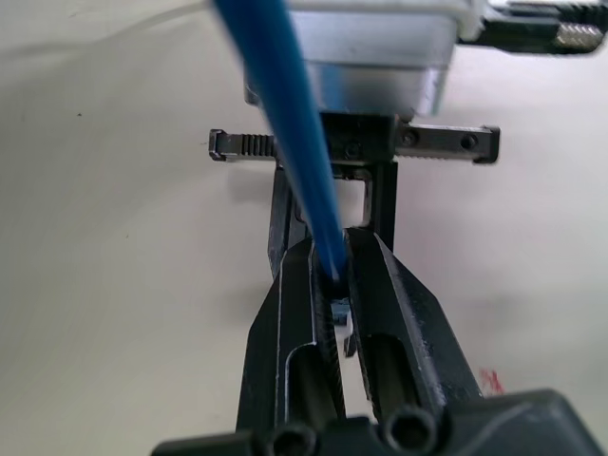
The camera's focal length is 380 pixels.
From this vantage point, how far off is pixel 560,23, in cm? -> roughly 10.0 centimeters
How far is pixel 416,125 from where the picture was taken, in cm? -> roughly 13.8 centimeters
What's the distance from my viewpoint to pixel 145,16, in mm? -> roughly 217 millimeters
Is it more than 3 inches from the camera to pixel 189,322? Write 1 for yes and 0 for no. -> 1
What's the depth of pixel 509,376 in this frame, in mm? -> roughly 169 millimeters
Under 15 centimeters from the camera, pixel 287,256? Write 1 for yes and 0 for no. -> 1
